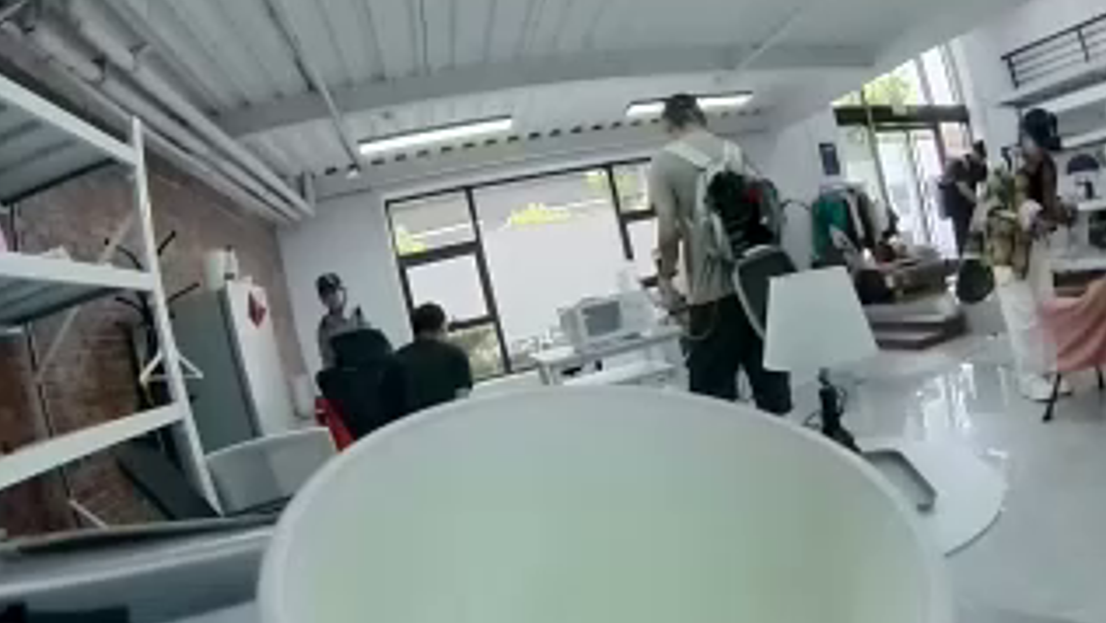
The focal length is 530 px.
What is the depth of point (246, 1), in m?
2.076
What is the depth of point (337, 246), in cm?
482.0
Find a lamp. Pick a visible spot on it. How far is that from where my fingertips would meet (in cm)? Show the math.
Where the fingertips would meet: at (564, 585), depth ≈ 10.7 cm
Lamp: at (817, 327), depth ≈ 88.2 cm
Forward = object depth - fingertip depth = 88.2 - 10.7 = 77.5 cm
Right of the fingertips ≈ 39.0 cm
Down from the fingertips ≈ -6.9 cm
Total distance = √(forward² + right² + down²) = √(77.5² + 39.0² + (-6.9)²) = 87.0 cm
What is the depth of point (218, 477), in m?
1.519
